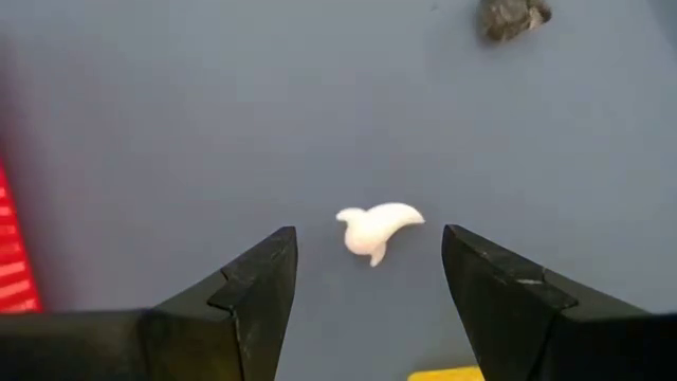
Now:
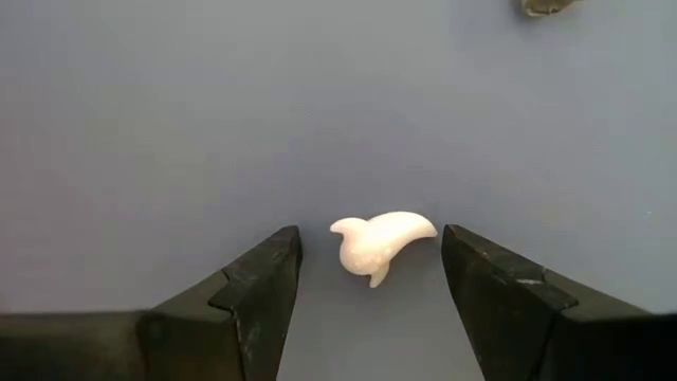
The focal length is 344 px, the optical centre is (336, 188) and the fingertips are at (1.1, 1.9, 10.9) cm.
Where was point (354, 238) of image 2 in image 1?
[356, 225]
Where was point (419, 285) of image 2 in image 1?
[411, 263]
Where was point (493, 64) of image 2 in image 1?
[463, 80]
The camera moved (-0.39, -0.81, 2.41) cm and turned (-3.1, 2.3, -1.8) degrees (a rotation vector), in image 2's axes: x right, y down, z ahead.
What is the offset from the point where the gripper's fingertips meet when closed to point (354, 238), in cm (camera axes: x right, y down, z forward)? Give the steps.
In image 1: (356, 225)
Lens distortion: small
Without the rotation = (356, 225) rotated by (3.1, -2.3, 1.8) degrees = (341, 207)
Parallax in y = 207 - 238 = -31 px
Pixels from centre = 207 - 188 = 19 px
Depth = (focal length * move down - pixels from centre * move ahead) / parallax = (344 * (-0.81) - 19 * 2.41) / (-31) = (-278.64 - 45.79) / (-31) = -324.43 / (-31) = 10.5 cm
Right of the camera = (x - centre x) * depth / focal length = (354 - 336) * 10.5 / 344 = 0.5 cm
Down from the camera = (y - centre y) * depth / focal length = (238 - 188) * 10.5 / 344 = 1.5 cm
From the fingertips = (right, down, depth) - fingertips = (0.5, 1.5, 10.5) - (1.1, 1.9, 10.9) = (-0.6, -0.4, -0.4) cm
If I closed now, would that point be between the fingertips? yes
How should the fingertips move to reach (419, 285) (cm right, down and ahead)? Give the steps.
In image 1: (411, 263)
Lens distortion: small
Without the rotation = (411, 263) rotated by (3.1, -2.3, 1.8) degrees = (394, 245)
Parallax in y = 245 - 285 = -40 px
Pixels from centre = 245 - 188 = 57 px
Depth = (focal length * move down - pixels from centre * move ahead) / parallax = (344 * (-0.81) - 57 * 2.41) / (-40) = (-278.64 - 137.37) / (-40) = -416.01 / (-40) = 10.4 cm
Right of the camera = (x - centre x) * depth / focal length = (419 - 336) * 10.4 / 344 = 2.5 cm
Down from the camera = (y - centre y) * depth / focal length = (285 - 188) * 10.4 / 344 = 2.9 cm
From the fingertips = (right, down, depth) - fingertips = (2.5, 2.9, 10.4) - (1.1, 1.9, 10.9) = (1.4, 1.0, -0.5) cm
If I closed now, would that point be between the fingertips? yes
